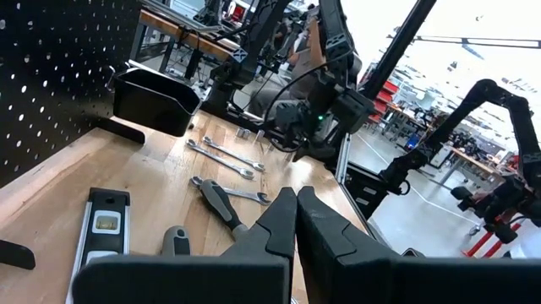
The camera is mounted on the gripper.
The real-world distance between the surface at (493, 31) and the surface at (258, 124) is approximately 4938 millimeters.
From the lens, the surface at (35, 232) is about 242 millimeters away.
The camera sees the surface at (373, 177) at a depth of 866 millimeters.
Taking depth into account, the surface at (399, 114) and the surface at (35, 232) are 4815 millimeters apart.
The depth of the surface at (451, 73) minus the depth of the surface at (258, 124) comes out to 3599 millimeters.
